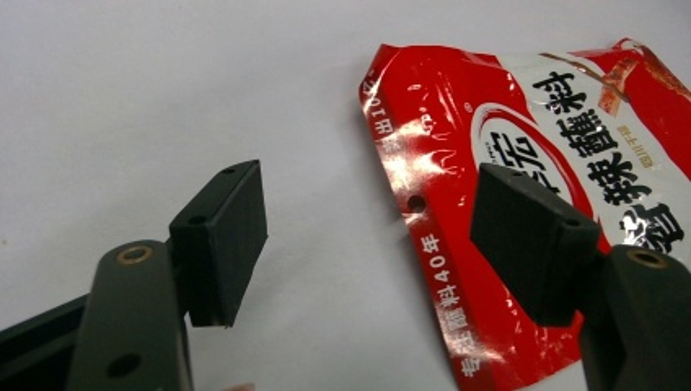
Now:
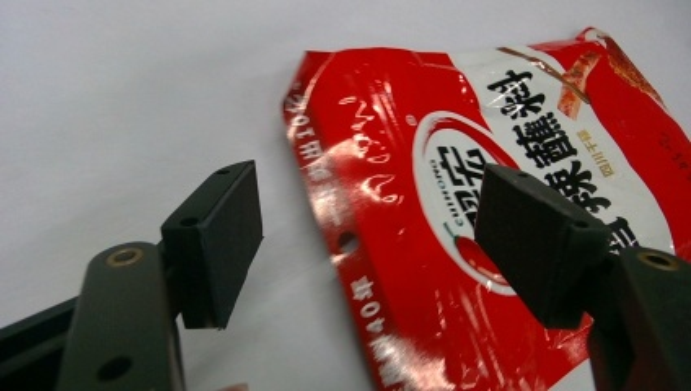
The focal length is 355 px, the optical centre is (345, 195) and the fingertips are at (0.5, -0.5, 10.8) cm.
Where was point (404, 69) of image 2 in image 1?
[460, 65]
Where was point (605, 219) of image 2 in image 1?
[646, 204]
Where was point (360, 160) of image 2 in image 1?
[426, 137]
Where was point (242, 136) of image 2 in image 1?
[319, 116]
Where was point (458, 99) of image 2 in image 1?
[506, 94]
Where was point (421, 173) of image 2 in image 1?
[478, 152]
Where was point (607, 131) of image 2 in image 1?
[646, 127]
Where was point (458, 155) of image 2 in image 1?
[508, 141]
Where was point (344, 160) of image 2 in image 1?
[412, 136]
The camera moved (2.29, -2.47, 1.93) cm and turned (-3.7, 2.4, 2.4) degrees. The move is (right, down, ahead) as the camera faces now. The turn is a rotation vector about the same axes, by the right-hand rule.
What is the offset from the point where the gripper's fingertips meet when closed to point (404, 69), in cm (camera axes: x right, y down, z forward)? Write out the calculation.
Same point in image 1: (460, 65)
Lens distortion: small
With the camera's turn undone = (460, 65) rotated by (3.7, -2.4, -2.4) degrees = (441, 36)
Parallax in x = 441 - 404 = 37 px
Pixels from centre = 441 - 345 = 96 px
Depth = (focal length * move right - pixels from centre * move ahead) / parallax = (355 * 2.29 - 96 * 1.93) / 37 = (812.95 - 185.28) / 37 = 627.67 / 37 = 17.0 cm
Right of the camera = (x - centre x) * depth / focal length = (404 - 345) * 17.0 / 355 = 2.8 cm
Down from the camera = (y - centre y) * depth / focal length = (69 - 195) * 17.0 / 355 = -6.0 cm
From the fingertips = (right, down, depth) - fingertips = (2.8, -6.0, 17.0) - (0.5, -0.5, 10.8) = (2.3, -5.5, 6.2) cm
Would closing now pinch that exact spot? no
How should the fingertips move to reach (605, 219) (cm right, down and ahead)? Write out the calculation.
Same point in image 1: (646, 204)
Lens distortion: small
With the camera's turn undone = (646, 204) rotated by (3.7, -2.4, -2.4) degrees = (621, 169)
Parallax in y = 169 - 219 = -50 px
Pixels from centre = 169 - 195 = -26 px
Depth = (focal length * move down - pixels from centre * move ahead) / parallax = (355 * (-2.47) - (-26) * 1.93) / (-50) = (-876.85 - (-50.18)) / (-50) = -826.67 / (-50) = 16.5 cm
Right of the camera = (x - centre x) * depth / focal length = (605 - 345) * 16.5 / 355 = 12.1 cm
Down from the camera = (y - centre y) * depth / focal length = (219 - 195) * 16.5 / 355 = 1.1 cm
From the fingertips = (right, down, depth) - fingertips = (12.1, 1.1, 16.5) - (0.5, -0.5, 10.8) = (11.6, 1.6, 5.7) cm
Would closing now pinch that exact spot? no
